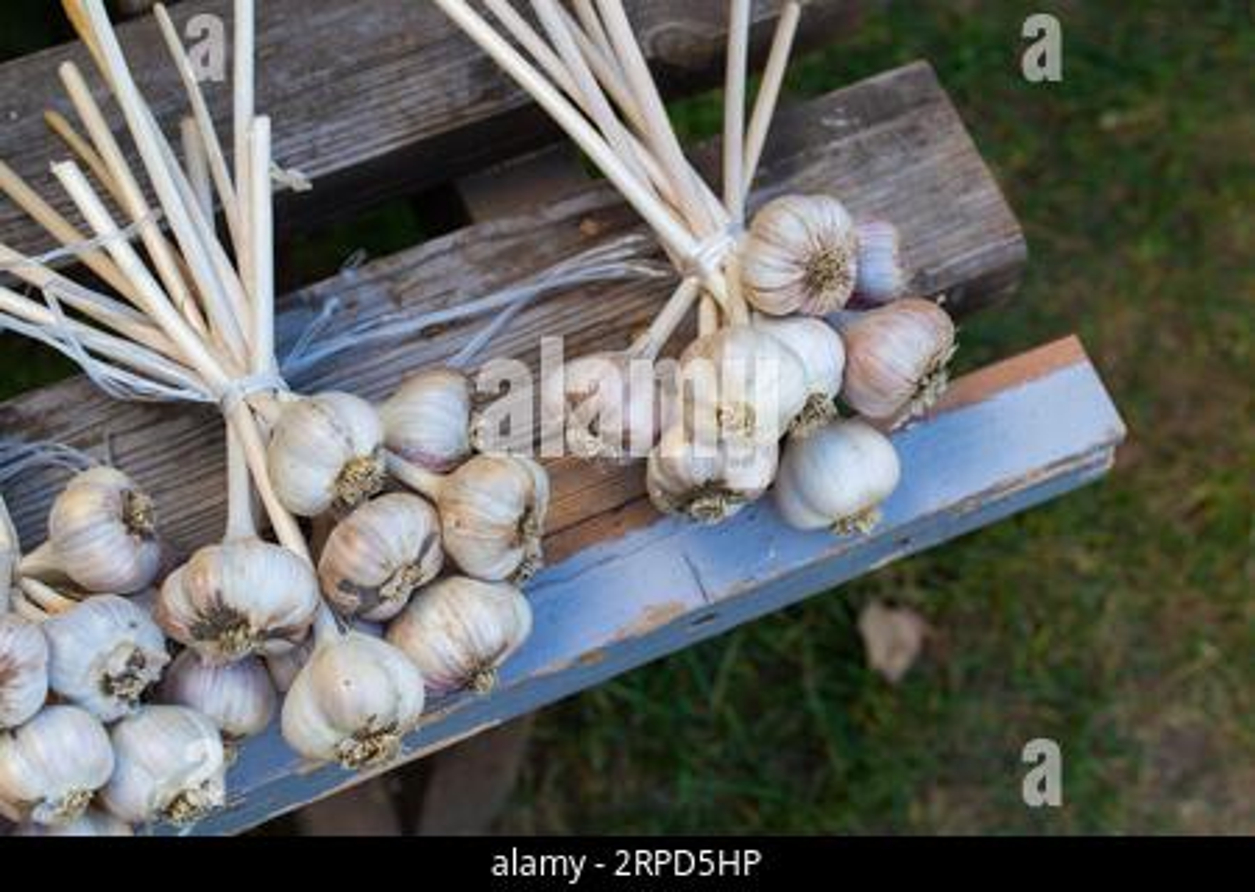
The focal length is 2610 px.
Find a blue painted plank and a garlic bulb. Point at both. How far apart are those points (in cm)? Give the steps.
Blue painted plank: at (757, 558), depth ≈ 89.0 cm
Garlic bulb: at (238, 600), depth ≈ 78.7 cm
Offset in the image plane ≈ 16.2 cm
Depth offset = 89.0 - 78.7 = 10.3 cm
Distance = sqrt(offset in the image plane^2 + depth offset^2) = sqrt(16.2^2 + 10.3^2) = 19.2 cm
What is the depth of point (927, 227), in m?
0.927
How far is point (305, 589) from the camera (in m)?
0.798
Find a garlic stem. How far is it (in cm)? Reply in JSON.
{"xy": [132, 193], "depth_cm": 88.4}
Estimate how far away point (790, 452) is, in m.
0.863
